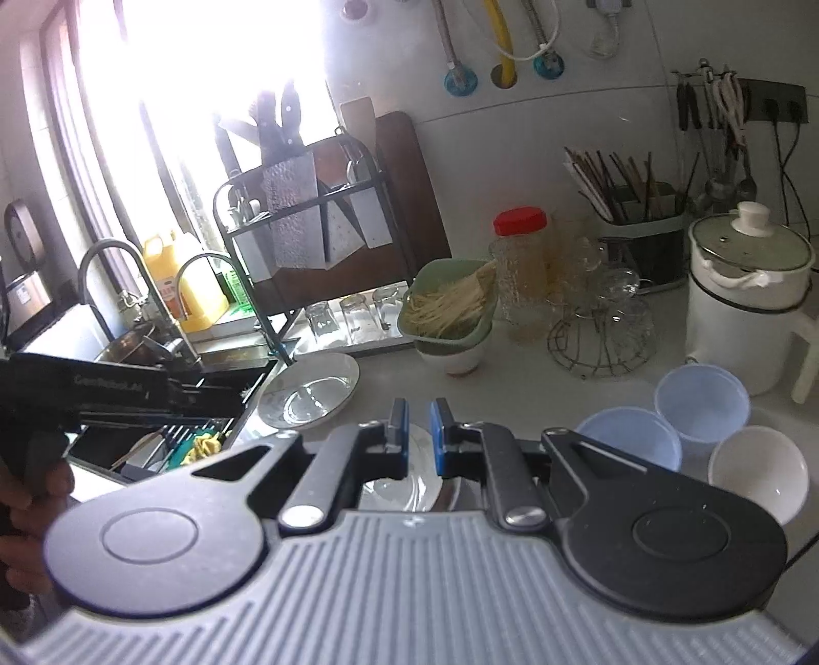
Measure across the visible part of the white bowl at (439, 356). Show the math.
True size ≈ 8.7 cm
Edges: (424, 361), (486, 350)
Apparent size = √((486 − 424)² + (361 − 350)²) = 63 px
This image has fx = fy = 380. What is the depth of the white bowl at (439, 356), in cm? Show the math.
Depth = focal length × true size ÷ apparent size = 380 × 8.7 ÷ 63 = 52.5 cm
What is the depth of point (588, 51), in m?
0.485
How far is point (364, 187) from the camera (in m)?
0.528
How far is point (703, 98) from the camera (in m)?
0.421
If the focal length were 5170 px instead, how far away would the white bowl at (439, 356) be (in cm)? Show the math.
Depth = focal length × true size ÷ apparent size = 5170 × 8.7 ÷ 63 = 714.0 cm
